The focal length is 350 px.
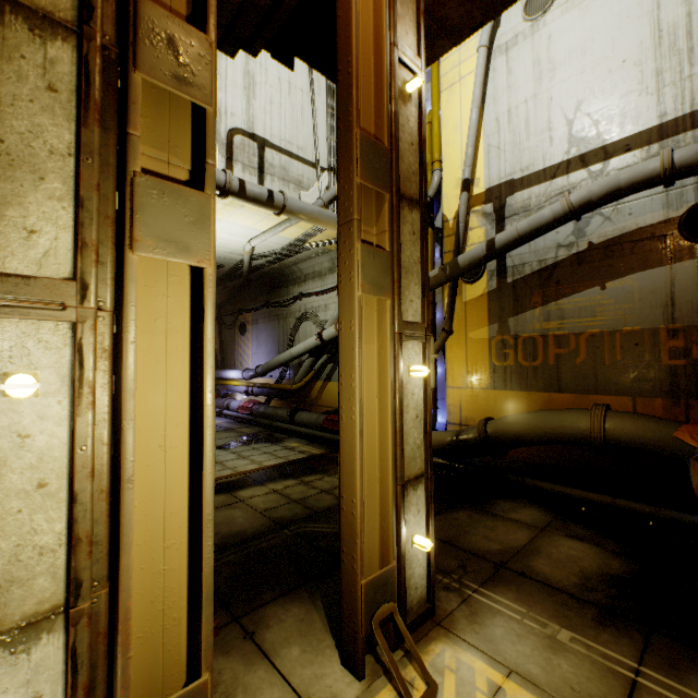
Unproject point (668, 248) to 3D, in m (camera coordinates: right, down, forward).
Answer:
(6.24, -1.97, 6.83)

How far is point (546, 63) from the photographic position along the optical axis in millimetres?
8516

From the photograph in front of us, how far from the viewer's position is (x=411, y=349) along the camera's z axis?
3732 millimetres

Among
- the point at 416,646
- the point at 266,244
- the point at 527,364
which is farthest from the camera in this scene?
the point at 266,244

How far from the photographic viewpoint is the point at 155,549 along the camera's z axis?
2109 mm

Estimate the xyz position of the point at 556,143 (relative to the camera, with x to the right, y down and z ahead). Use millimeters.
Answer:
(4953, -4901, 8320)

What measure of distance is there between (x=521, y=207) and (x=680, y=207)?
306 centimetres

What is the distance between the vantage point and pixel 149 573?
6.84ft

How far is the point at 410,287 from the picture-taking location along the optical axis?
3760mm

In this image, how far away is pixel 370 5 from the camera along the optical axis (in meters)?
3.62

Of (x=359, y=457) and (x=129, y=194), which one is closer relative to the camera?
(x=129, y=194)

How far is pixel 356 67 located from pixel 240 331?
18455mm

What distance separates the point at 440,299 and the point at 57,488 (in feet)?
34.7

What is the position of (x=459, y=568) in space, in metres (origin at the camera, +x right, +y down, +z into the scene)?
(1.45, 2.88, 4.57)

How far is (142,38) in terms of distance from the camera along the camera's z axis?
2.00 metres

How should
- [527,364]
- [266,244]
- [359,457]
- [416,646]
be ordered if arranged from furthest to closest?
[266,244], [527,364], [416,646], [359,457]

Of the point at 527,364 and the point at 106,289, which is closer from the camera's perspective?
the point at 106,289

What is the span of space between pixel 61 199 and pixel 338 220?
2.08 m

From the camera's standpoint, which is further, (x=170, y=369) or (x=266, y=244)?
(x=266, y=244)

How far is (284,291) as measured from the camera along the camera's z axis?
1712cm

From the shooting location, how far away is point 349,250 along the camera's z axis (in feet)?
10.4

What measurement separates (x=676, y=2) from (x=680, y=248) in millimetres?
4819

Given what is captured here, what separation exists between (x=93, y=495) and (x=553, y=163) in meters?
10.4
